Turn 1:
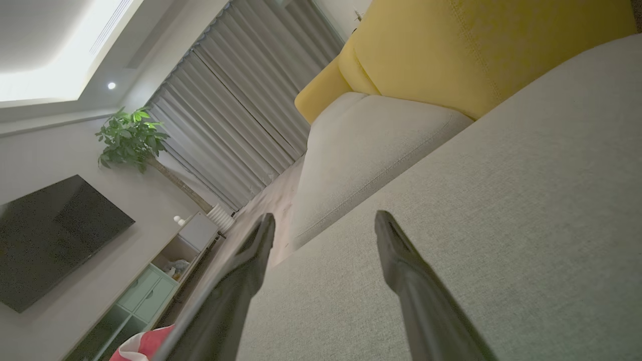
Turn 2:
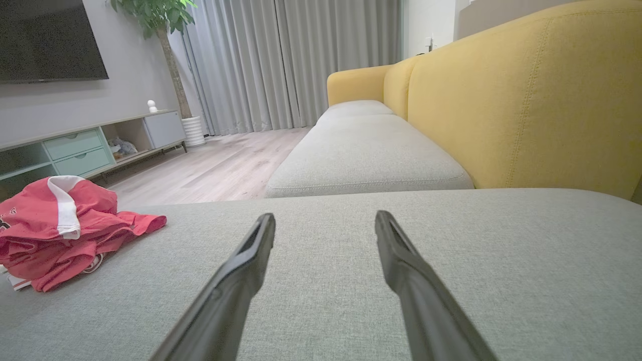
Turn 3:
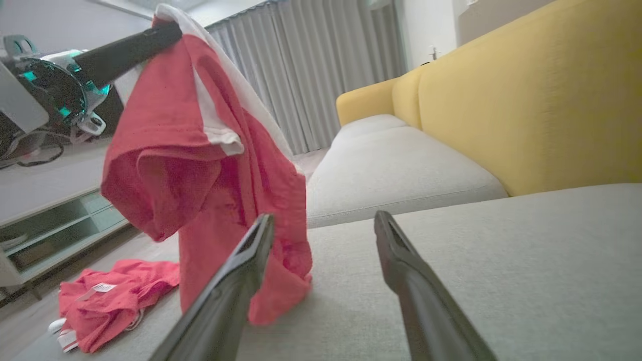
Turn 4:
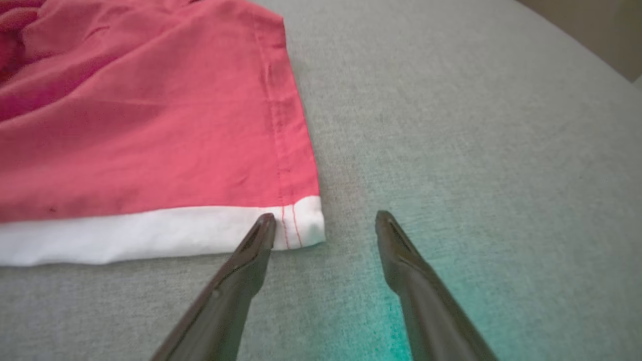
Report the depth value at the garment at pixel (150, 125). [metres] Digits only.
0.12

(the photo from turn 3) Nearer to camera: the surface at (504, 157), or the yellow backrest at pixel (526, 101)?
yellow backrest at pixel (526, 101)

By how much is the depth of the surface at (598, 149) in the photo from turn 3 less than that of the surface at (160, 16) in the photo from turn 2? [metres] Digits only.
2.21

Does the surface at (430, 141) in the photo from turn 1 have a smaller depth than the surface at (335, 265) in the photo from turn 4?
No.

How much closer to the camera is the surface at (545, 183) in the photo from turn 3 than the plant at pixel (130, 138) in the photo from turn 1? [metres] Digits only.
2.38

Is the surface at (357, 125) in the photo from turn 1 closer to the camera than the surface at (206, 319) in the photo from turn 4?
No.

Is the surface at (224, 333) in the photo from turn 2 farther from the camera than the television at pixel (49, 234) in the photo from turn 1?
No.

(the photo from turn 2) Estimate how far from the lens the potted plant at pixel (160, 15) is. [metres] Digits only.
2.66

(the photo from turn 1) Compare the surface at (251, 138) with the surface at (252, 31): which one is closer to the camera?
surface at (252, 31)

